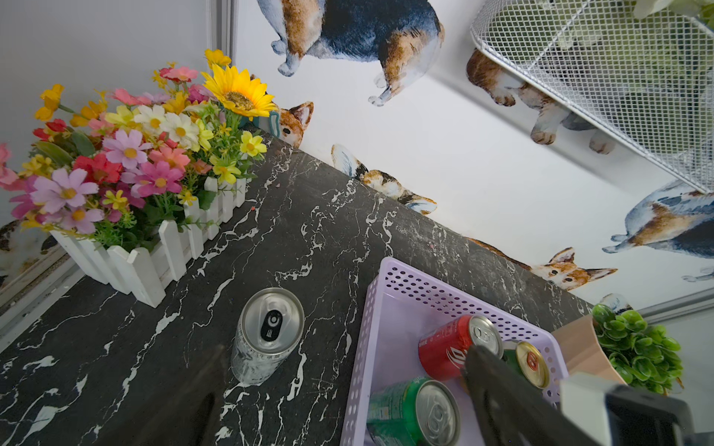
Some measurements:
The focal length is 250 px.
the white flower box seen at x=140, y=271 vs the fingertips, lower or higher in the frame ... higher
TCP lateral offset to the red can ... right: 13.6 cm
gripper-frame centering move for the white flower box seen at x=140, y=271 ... left: 20.7 cm and down: 6.8 cm
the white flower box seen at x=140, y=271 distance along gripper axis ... 13.6 cm
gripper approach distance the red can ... 17.7 cm
